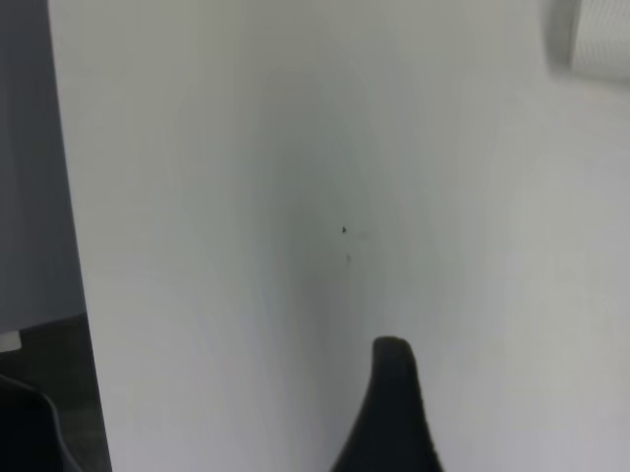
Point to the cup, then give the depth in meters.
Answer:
[597, 39], 0.393 meters

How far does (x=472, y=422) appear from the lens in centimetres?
43.9

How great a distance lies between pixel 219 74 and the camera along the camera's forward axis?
47.7 centimetres

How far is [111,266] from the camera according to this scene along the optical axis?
495 mm

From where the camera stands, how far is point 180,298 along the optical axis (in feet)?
1.586

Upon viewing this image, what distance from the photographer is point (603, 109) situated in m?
0.423

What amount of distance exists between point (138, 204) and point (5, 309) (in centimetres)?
30.2

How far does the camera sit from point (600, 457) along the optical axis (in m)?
0.421

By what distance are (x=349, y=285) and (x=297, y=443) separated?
5.08 inches

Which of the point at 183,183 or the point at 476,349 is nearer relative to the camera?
the point at 476,349

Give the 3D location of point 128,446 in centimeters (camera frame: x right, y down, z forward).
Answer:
(-15.7, 16.6, 49.5)

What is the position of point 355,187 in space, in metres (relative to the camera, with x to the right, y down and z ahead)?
(0.026, -0.042, 0.456)

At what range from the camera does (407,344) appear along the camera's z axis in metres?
0.448

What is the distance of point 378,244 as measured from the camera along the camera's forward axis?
45.2cm

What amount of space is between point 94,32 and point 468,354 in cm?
39.2

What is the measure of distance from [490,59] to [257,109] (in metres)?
0.177

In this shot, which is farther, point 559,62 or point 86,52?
point 86,52
